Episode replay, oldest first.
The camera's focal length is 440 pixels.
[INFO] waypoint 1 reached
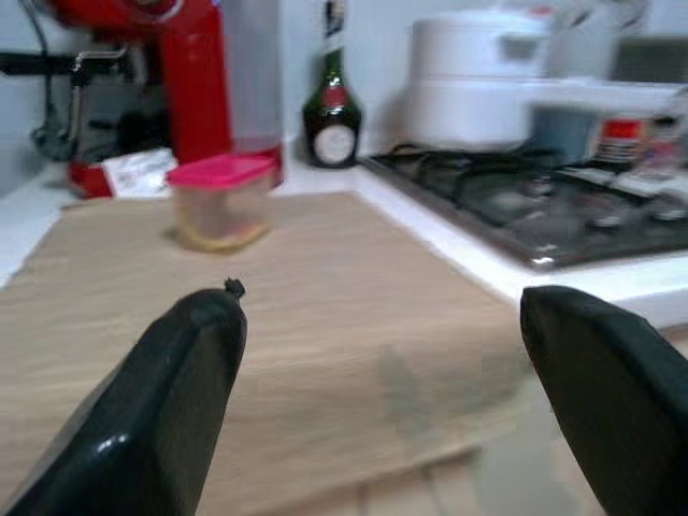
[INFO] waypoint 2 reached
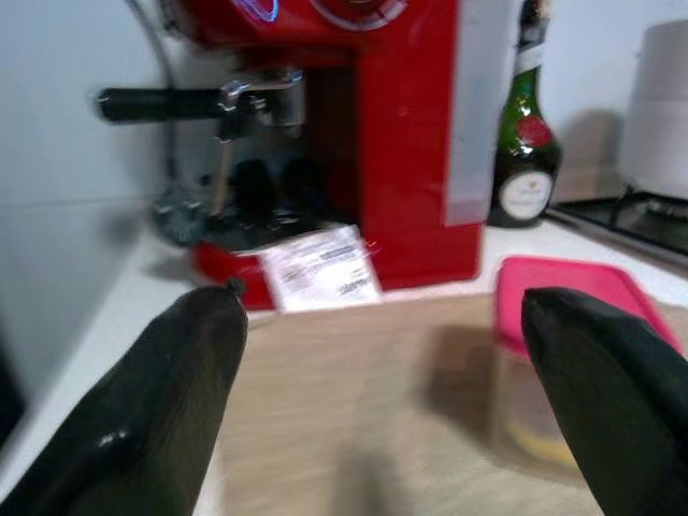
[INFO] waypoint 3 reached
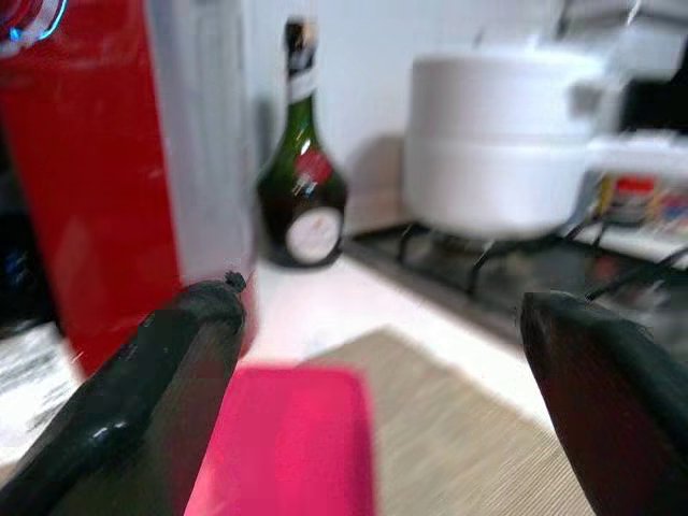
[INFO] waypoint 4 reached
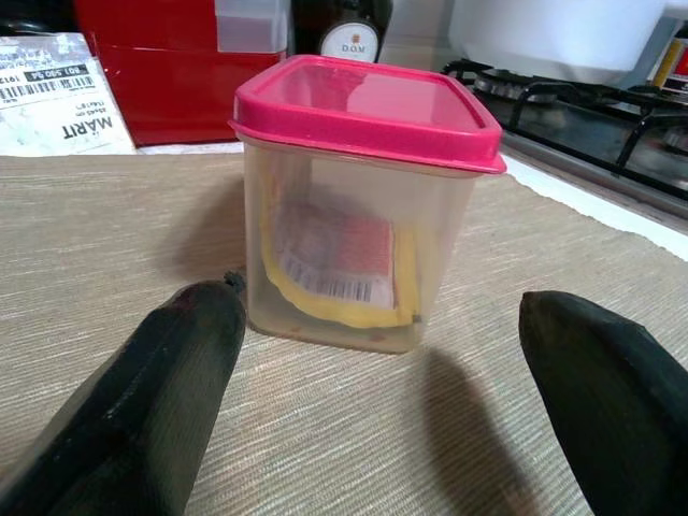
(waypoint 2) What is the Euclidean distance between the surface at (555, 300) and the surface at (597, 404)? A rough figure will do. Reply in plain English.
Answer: 22 millimeters
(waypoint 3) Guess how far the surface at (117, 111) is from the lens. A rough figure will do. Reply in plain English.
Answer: That's 217 millimeters.
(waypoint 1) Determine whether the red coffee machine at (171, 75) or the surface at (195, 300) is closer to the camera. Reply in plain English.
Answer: The surface at (195, 300) is closer to the camera.
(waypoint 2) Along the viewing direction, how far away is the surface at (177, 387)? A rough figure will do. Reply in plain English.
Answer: That's 63 millimeters.
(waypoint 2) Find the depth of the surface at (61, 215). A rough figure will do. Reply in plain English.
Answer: 465 millimeters from the camera.
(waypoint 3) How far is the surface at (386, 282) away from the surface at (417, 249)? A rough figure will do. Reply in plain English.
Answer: 74 millimeters or so.
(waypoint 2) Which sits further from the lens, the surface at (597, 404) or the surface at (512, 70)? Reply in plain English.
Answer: Probably the surface at (512, 70).
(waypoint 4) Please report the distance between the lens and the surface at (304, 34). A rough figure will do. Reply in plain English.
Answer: Depth: 405 millimeters.
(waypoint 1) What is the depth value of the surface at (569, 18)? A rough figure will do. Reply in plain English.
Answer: I'd say 730 millimeters.
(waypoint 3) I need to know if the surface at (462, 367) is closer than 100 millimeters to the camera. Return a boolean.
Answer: False
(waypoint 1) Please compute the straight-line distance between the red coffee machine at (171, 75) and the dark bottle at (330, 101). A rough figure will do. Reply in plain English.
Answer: Around 245 millimeters.
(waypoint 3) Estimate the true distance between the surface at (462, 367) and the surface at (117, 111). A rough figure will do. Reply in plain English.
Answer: About 265 millimeters.
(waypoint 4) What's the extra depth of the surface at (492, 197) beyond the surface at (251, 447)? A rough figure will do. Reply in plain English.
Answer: By about 149 millimeters.
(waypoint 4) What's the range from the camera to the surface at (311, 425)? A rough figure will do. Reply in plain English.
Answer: About 104 millimeters from the camera.
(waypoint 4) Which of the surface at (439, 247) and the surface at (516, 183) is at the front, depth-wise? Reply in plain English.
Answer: The surface at (439, 247), I think.
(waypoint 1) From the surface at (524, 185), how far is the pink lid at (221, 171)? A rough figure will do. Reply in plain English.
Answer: Estimated: 353 millimeters.
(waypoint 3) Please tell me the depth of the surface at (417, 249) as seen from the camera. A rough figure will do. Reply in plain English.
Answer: The camera is 499 millimeters from the surface at (417, 249).
